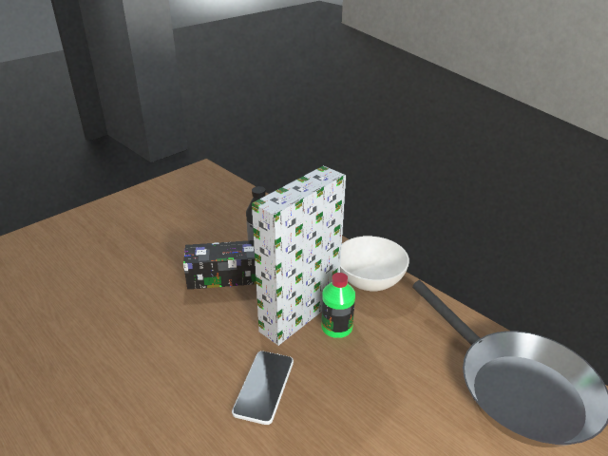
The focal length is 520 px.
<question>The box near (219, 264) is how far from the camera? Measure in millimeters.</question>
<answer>1126</answer>
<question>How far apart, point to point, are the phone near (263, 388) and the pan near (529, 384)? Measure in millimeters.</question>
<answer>481</answer>
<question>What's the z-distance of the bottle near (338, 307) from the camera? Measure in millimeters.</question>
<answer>992</answer>
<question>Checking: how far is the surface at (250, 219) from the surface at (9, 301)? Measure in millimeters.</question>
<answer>542</answer>
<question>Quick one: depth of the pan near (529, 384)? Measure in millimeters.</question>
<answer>944</answer>
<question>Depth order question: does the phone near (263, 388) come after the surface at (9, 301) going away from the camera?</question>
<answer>Nope</answer>
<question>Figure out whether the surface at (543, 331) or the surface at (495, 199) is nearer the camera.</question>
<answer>surface at (543, 331)</answer>
